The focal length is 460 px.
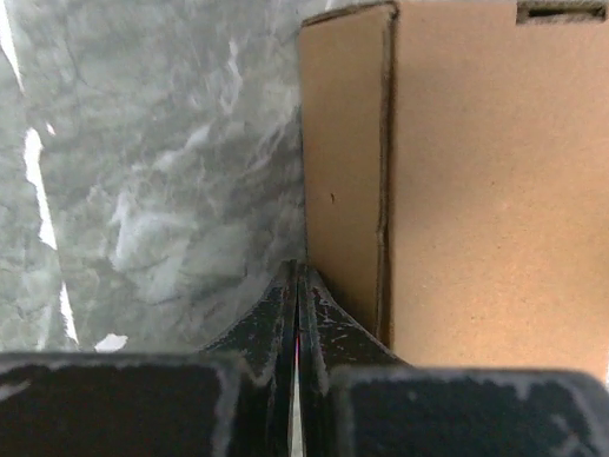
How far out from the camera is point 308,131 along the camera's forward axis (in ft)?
0.45

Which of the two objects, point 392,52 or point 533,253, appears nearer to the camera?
point 392,52

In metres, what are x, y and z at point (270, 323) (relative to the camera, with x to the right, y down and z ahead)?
(-0.007, 0.019, 0.095)

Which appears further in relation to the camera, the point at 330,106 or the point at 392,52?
the point at 330,106

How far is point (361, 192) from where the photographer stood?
0.377 ft

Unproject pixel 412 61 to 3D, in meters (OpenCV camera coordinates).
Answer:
(0.023, -0.036, 0.098)

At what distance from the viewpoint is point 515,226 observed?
0.12 metres

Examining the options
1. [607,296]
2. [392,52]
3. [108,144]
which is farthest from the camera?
[607,296]

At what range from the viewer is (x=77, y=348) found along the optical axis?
130 mm

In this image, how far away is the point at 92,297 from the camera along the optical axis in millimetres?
128

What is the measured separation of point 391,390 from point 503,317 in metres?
0.11

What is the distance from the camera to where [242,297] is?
15.1 cm

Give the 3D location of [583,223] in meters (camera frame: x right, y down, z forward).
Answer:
(0.080, -0.002, 0.132)

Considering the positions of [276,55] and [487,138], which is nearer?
[487,138]

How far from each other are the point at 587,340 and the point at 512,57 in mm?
98

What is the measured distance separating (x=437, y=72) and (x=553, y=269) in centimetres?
6.9

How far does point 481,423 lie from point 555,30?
0.11 metres

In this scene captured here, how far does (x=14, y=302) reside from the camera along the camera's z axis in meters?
0.12

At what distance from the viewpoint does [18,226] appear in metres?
0.11

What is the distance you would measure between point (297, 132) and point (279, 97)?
0.040ft

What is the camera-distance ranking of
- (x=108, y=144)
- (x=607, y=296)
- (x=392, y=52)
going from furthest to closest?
(x=607, y=296)
(x=108, y=144)
(x=392, y=52)

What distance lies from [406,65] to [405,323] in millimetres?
62

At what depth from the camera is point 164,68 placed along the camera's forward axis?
119 mm
